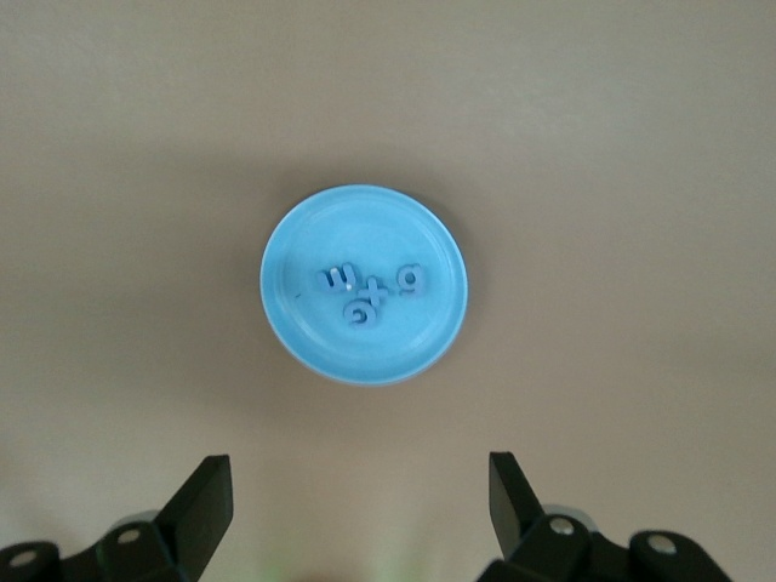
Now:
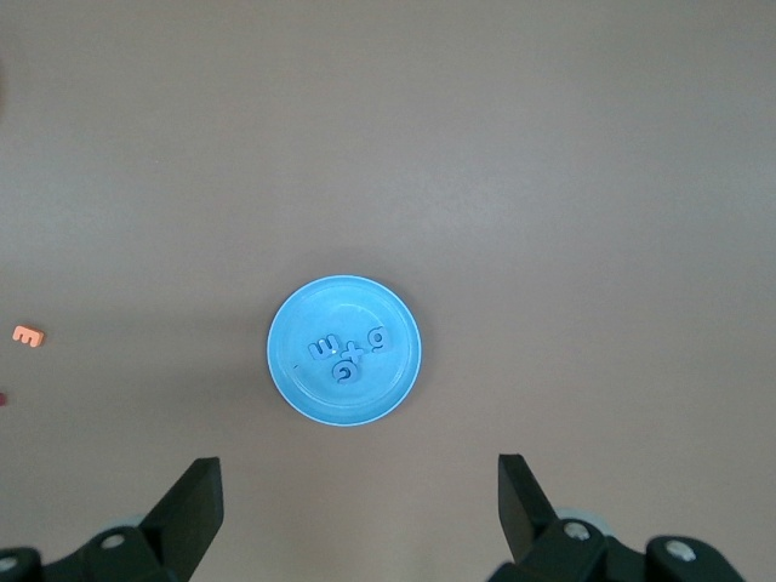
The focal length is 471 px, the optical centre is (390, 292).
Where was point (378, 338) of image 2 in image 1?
[411, 279]
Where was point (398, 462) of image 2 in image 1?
[411, 431]
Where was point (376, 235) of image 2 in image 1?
[431, 133]
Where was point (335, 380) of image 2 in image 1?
[346, 322]
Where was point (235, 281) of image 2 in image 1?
[228, 171]
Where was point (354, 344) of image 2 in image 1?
[377, 282]
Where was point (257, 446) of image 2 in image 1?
[242, 383]
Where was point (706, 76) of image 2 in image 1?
out of view
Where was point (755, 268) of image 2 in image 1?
out of view
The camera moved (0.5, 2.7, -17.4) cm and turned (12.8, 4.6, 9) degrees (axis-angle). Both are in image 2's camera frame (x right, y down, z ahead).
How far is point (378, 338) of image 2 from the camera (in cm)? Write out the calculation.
Same point in image 1: (411, 279)
Lens distortion: small
Without the rotation = (411, 279) rotated by (-12.8, -4.6, -9) degrees = (379, 385)
Parallax in y = 385 − 338 = 47 px
Pixels from centre = 385 − 292 = 93 px
Depth = (focal length × move down − pixels from centre × move ahead) / parallax = (471 × 2.7 − 93 × (-17.4)) / 47 = (1271.7 − (-1618.2)) / 47 = 2889.9 / 47 = 61.5 cm
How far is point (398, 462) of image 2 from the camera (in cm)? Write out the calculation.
Same point in image 1: (411, 431)
Lens distortion: small
Without the rotation = (411, 431) rotated by (-12.8, -4.6, -9) degrees = (406, 552)
Parallax in y = 552 − 462 = 90 px
Pixels from centre = 552 − 292 = 260 px
Depth = (focal length × move down − pixels from centre × move ahead) / parallax = (471 × 2.7 − 260 × (-17.4)) / 90 = (1271.7 − (-4524)) / 90 = 5795.7 / 90 = 64.4 cm
